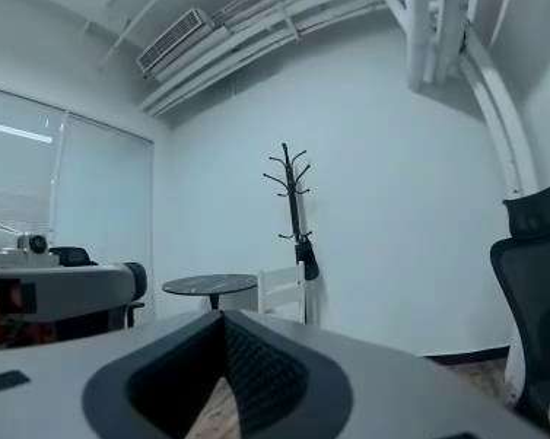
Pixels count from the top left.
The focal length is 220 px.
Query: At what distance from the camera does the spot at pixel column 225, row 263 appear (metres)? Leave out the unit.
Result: 2.12
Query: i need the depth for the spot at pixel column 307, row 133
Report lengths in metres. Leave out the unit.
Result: 1.87
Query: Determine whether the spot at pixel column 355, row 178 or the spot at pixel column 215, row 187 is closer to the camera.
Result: spot at pixel column 355, row 178
